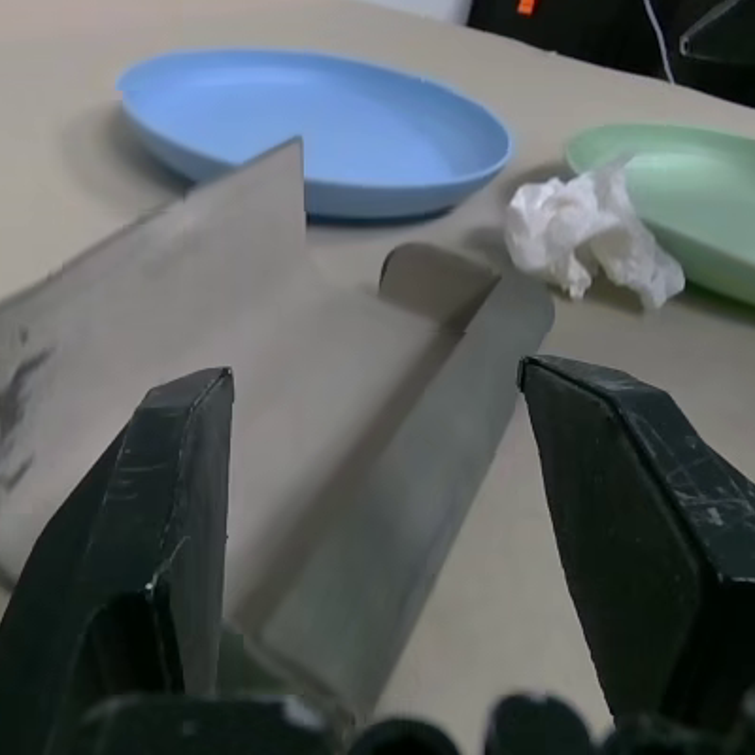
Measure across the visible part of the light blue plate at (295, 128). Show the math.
Physical span ~ 17.7 cm
Edges: (120, 87), (494, 175)
Span in the image = sqrt((494 - 120)**2 + (175 - 87)**2) = 384 px
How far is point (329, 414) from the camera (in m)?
0.201
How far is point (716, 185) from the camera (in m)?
0.398
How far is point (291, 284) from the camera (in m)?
0.245
